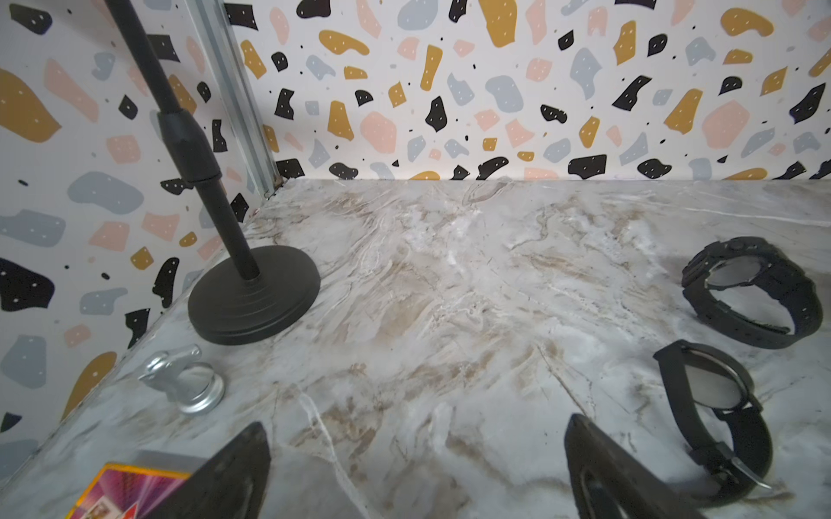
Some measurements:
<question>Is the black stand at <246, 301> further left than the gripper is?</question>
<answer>Yes.</answer>
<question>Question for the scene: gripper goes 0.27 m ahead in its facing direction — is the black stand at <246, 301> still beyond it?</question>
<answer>No.</answer>
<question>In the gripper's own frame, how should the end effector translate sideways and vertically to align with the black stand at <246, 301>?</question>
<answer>0.143 m left / 0.050 m down.</answer>
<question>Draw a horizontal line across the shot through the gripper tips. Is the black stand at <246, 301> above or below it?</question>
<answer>Above.</answer>
